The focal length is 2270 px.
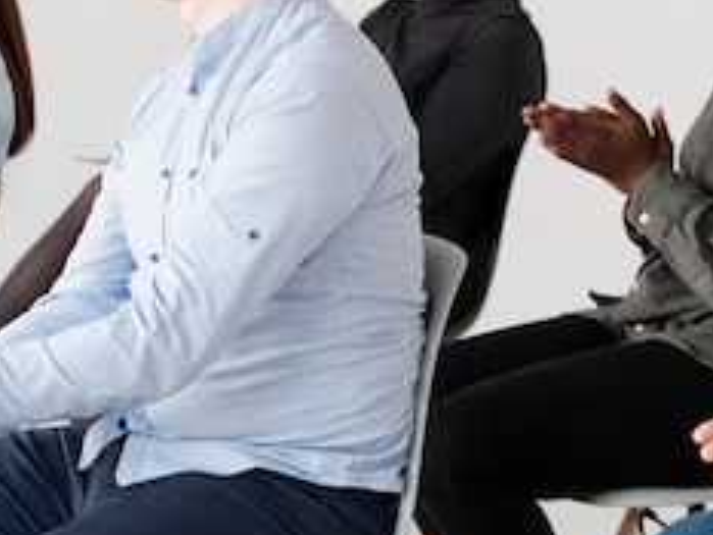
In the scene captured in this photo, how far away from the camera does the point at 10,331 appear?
7.24 ft

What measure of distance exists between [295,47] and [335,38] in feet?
0.14

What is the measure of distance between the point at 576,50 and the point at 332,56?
13.5ft

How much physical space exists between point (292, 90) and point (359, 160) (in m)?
0.09

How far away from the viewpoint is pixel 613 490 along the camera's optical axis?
8.30 ft

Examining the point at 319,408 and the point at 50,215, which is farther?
the point at 50,215

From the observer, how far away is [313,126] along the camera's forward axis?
2011 millimetres

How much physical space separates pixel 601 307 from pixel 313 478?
1.12 metres

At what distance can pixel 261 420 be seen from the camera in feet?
6.78

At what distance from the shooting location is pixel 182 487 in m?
2.04

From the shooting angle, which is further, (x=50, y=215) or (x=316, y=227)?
(x=50, y=215)

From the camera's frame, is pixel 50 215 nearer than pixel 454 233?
No

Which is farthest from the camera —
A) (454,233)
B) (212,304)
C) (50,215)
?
(50,215)

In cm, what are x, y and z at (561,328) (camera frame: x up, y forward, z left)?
(-8, 297, -27)

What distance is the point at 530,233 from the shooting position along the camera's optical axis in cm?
618

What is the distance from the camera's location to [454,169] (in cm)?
330

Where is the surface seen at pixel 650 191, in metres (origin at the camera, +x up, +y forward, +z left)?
(0.09, 2.68, -0.35)

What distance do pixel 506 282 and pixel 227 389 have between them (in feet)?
13.6

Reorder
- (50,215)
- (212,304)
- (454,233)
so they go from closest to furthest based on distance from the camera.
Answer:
(212,304) → (454,233) → (50,215)

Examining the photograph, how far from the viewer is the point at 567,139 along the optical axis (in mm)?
2731

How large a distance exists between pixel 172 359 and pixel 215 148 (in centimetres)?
22

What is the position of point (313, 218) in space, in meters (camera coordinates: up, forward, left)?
(0.04, 2.00, 0.04)

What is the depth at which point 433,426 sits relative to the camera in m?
2.68
